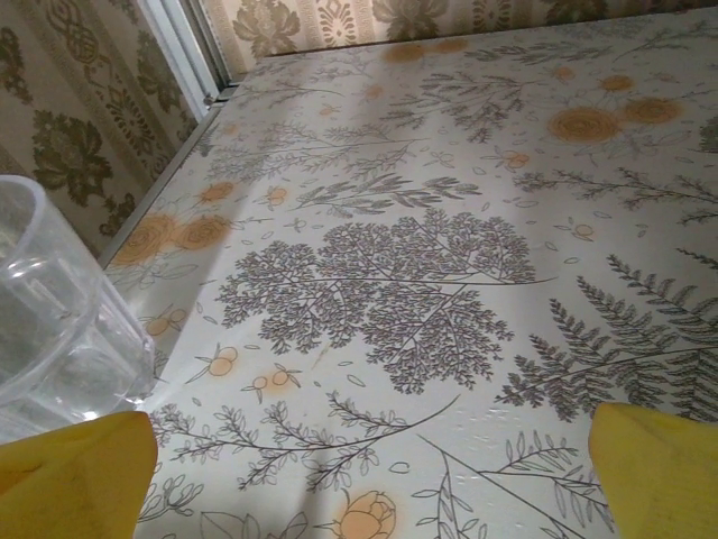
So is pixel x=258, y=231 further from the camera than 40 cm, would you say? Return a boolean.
false
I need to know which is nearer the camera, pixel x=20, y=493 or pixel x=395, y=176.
pixel x=20, y=493
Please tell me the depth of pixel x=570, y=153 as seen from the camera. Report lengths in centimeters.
25.0 cm
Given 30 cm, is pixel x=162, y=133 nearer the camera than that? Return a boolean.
false
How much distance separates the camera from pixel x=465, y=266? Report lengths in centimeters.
20.9 cm
